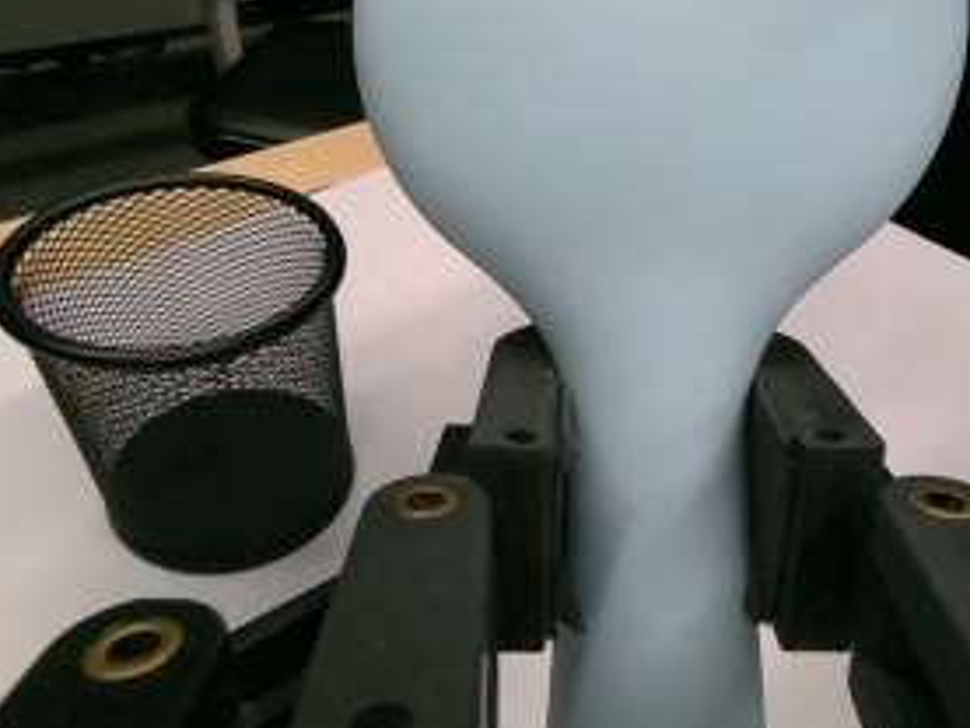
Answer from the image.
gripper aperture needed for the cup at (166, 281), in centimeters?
8.4cm
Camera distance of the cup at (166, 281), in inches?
9.9in
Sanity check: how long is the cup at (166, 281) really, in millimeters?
126mm
